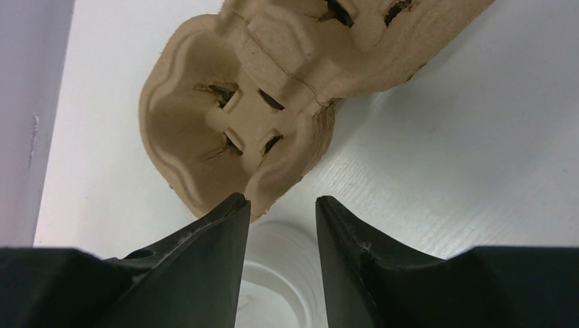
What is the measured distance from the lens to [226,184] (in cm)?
19.6

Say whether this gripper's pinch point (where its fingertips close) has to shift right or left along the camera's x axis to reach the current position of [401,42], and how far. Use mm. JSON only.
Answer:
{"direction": "right", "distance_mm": 51}

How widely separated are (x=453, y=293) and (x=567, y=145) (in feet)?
0.618

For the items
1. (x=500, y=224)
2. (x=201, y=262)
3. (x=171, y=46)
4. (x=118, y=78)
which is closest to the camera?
(x=201, y=262)

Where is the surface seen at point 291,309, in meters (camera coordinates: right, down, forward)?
(0.003, 0.101, 0.204)

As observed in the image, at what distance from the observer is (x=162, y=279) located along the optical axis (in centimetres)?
5.2

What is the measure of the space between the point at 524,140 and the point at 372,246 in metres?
0.152

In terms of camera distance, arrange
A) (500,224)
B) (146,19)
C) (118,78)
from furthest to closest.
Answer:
(118,78)
(146,19)
(500,224)

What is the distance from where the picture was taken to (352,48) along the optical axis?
0.155m

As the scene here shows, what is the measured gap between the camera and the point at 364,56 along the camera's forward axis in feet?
0.490

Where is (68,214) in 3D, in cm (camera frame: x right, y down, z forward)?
(-31.6, 7.4, 42.2)

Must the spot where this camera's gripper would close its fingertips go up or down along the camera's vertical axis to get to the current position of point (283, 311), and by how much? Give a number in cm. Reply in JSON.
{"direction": "down", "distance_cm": 8.4}

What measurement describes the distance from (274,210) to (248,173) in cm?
6.5

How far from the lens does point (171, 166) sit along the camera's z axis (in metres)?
0.186

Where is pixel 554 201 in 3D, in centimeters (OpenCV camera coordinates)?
(15.7, 2.3, 17.2)

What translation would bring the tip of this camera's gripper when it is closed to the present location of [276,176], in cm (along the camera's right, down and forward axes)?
(-0.3, -1.1, 1.7)

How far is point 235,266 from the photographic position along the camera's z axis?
0.117 metres

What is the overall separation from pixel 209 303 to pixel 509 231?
0.193m

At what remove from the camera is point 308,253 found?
240mm

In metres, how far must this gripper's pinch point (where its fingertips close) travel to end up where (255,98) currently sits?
0.080

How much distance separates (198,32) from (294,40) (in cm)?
5.7

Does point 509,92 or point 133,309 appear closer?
point 133,309

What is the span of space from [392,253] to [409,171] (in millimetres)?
144

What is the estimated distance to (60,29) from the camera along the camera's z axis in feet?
1.119

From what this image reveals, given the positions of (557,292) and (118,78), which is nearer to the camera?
(557,292)

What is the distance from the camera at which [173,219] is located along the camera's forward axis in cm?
32.3
